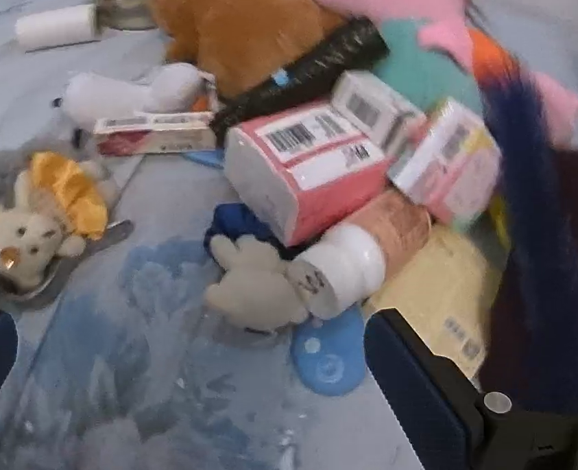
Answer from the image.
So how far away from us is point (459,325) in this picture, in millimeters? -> approximately 294 mm
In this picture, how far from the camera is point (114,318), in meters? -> approximately 0.276 m
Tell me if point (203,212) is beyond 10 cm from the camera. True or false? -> true
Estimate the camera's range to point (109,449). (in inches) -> approximately 9.2 in
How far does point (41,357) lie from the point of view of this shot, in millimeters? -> approximately 253 mm
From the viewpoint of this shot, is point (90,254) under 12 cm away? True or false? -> false
